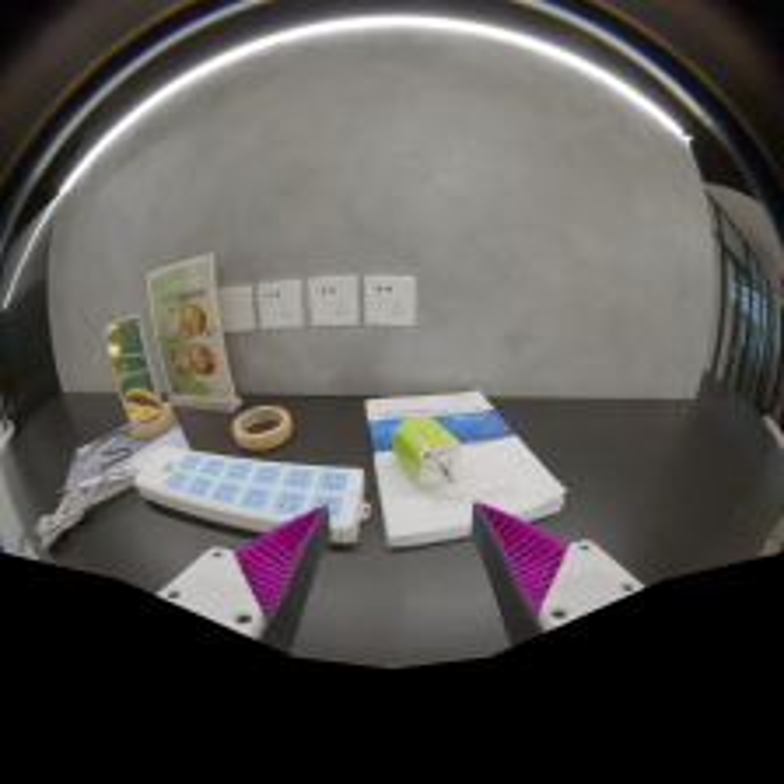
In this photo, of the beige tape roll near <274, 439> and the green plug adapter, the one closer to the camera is the green plug adapter.
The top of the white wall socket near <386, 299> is 0.224 m above the table.
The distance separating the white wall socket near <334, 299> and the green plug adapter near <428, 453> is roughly 0.334 m.
